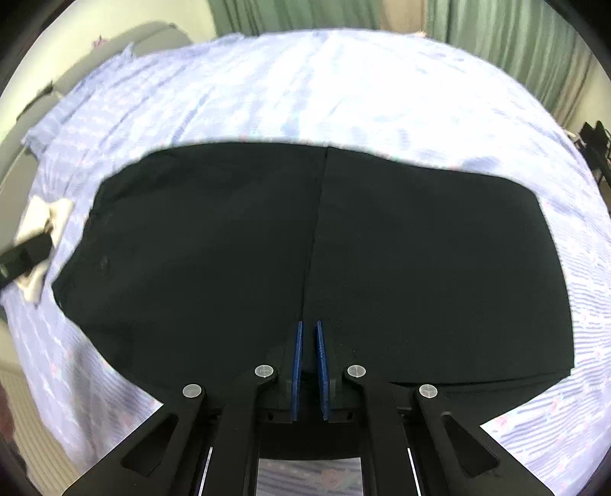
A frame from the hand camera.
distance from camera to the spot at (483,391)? 4.2 inches
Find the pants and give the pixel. (228,237)
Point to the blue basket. I don't see the blue basket anywhere in the frame.
